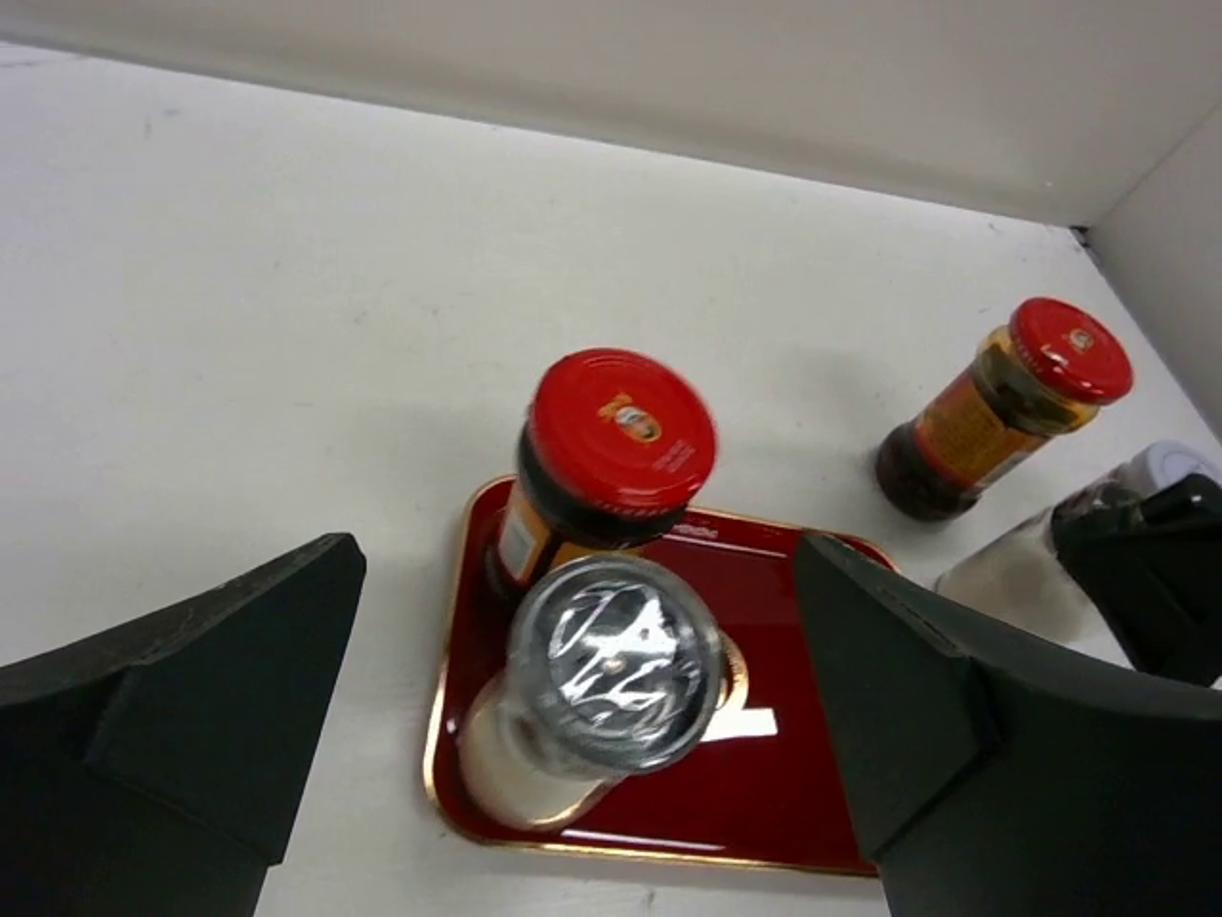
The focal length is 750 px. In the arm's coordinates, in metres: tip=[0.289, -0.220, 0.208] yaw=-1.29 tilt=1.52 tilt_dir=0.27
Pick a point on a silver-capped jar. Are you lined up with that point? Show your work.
Silver-capped jar: at (604, 692)
Spot straight below the gripper: (504, 669)
Gap right in the picture ~ 0.027 m
Gap up in the picture ~ -0.005 m
Picture right, in the arm's axes = (cos(yaw), sin(yaw)) = (cos(-1.29), sin(-1.29)) = (0.277, -0.961)
Picture up, in the arm's axes = (-sin(yaw), cos(yaw)) = (0.961, 0.277)
Move = gap right * picture right + gap up * picture up = 0.027 * (0.277, -0.961) + (-0.005) * (0.961, 0.277) = (0.003, -0.027) m
New position = tip + move = (0.289, -0.220) + (0.003, -0.027) = (0.292, -0.247) m
Length of the move = sqrt(0.003**2 + (-0.027)**2) = 0.027 m
Lined up (within 0.02 m)? 0.027 >= 0.02, so no
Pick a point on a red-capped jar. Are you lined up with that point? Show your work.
Red-capped jar: at (1051, 367)
Spot straight below the gripper: (504, 669)
Gap right in the picture ~ 0.247 m
Gap up in the picture ~ 0.172 m
Picture right, in the arm's axes = (cos(yaw), sin(yaw)) = (cos(-1.29), sin(-1.29)) = (0.277, -0.961)
Picture up, in the arm's axes = (-sin(yaw), cos(yaw)) = (0.961, 0.277)
Move = gap right * picture right + gap up * picture up = 0.247 * (0.277, -0.961) + 0.172 * (0.961, 0.277) = (0.234, -0.190) m
New position = tip + move = (0.289, -0.220) + (0.234, -0.190) = (0.523, -0.410) m
Length of the move = sqrt(0.234**2 + (-0.190)**2) = 0.301 m
Lined up (within 0.02 m)? 0.301 >= 0.02, so no
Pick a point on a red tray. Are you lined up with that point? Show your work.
Red tray: at (753, 797)
Spot straight below the gripper: (504, 669)
Gap right in the picture ~ 0.139 m
Gap up in the picture ~ 0.003 m
Picture right, in the arm's axes = (cos(yaw), sin(yaw)) = (cos(-1.29), sin(-1.29)) = (0.277, -0.961)
Picture up, in the arm's axes = (-sin(yaw), cos(yaw)) = (0.961, 0.277)
Move = gap right * picture right + gap up * picture up = 0.139 * (0.277, -0.961) + 0.003 * (0.961, 0.277) = (0.041, -0.133) m
New position = tip + move = (0.289, -0.220) + (0.041, -0.133) = (0.330, -0.353) m
Length of the move = sqrt(0.041**2 + (-0.133)**2) = 0.139 m
Lined up (within 0.02 m)? 0.139 >= 0.02, so no
